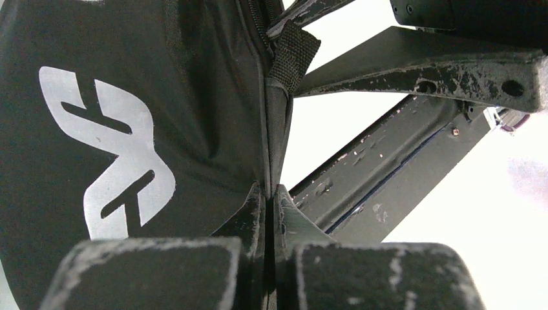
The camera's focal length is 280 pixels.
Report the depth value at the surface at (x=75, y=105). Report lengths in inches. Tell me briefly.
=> The surface at (x=75, y=105) sits 7.9 inches from the camera.
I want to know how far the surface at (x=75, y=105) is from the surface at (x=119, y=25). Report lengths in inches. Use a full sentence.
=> Measured point to point, the surface at (x=75, y=105) and the surface at (x=119, y=25) are 2.7 inches apart.
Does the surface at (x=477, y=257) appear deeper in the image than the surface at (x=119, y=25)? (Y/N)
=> Y
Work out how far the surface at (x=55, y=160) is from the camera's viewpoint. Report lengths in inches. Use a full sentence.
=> By my estimate, the surface at (x=55, y=160) is 8.1 inches from the camera.
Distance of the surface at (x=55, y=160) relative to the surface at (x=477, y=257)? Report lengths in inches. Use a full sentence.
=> Taking depth into account, the surface at (x=477, y=257) and the surface at (x=55, y=160) are 21.2 inches apart.
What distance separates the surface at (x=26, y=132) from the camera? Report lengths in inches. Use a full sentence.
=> In camera coordinates, the surface at (x=26, y=132) has a depth of 7.9 inches.
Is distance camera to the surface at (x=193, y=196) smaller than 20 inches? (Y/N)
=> Y
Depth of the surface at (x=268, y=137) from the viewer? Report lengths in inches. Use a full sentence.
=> Measured from the camera, the surface at (x=268, y=137) is 5.1 inches away.
